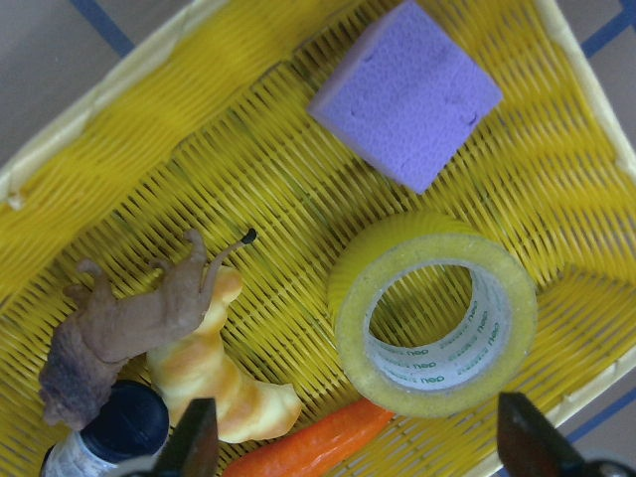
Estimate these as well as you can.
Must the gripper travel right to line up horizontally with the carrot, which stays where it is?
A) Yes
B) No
B)
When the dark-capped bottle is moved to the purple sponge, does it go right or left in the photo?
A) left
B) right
B)
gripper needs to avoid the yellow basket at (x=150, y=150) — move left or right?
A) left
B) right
B)
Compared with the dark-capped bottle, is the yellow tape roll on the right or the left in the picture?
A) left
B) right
B)
